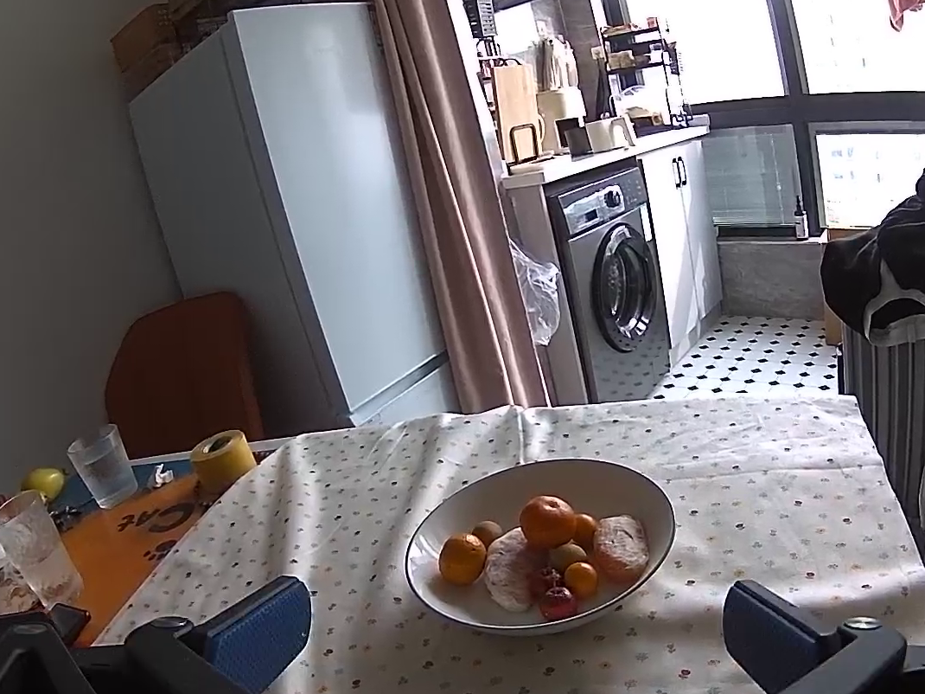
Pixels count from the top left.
As the image shows it, is the floral cloth at pixel (781,496) left or right of the brownish fruit at pixel (545,519)? Right
Along the camera's axes, how far is it from the white bowl at pixel (598,487) to the floral cloth at pixel (781,496) in each of left/right, up/down and forward/back? Give it in centimetres. Right by 15.5 centimeters, down by 0.7 centimeters and back by 3.2 centimeters
Moving the yellow tape roll so it sits at the floral cloth at pixel (781,496): farther from the camera, or closer to the camera? Closer
Compared to the floral cloth at pixel (781,496), does the yellow tape roll lie to the left or the right in this wrist-camera image? Left
With the gripper camera view in mind, would the brownish fruit at pixel (545,519) be narrower than 3 centimeters? Write 1 for yes and 0 for no. 0
To reach where the yellow tape roll sits, must the brownish fruit at pixel (545,519) move closer to the camera or farther from the camera? Farther
